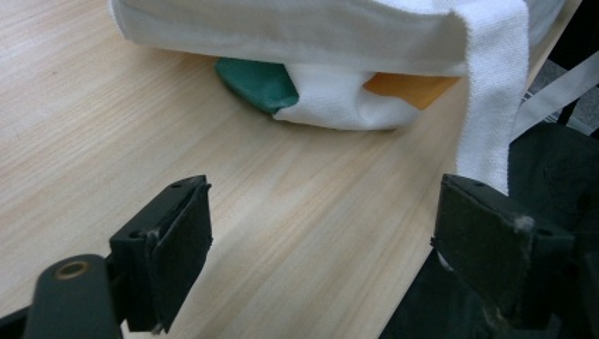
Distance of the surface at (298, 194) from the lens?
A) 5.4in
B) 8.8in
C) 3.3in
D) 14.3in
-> A
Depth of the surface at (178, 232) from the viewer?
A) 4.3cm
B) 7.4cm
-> B
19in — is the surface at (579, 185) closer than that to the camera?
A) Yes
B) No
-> A
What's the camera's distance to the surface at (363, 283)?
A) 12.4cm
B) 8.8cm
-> A
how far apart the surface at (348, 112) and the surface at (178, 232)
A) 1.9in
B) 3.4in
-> B
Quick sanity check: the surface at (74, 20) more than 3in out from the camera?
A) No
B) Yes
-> B
